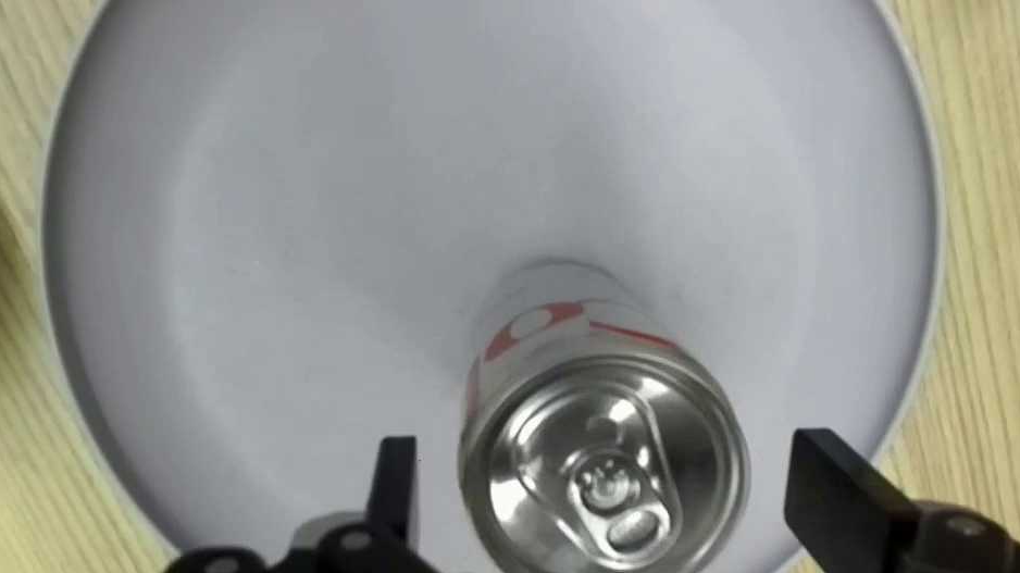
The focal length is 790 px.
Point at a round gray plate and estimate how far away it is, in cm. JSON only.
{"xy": [326, 156], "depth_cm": 23.8}
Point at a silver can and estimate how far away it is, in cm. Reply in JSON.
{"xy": [602, 441], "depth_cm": 14.9}
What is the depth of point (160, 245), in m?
0.246
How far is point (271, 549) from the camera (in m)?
0.272
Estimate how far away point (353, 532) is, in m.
0.119
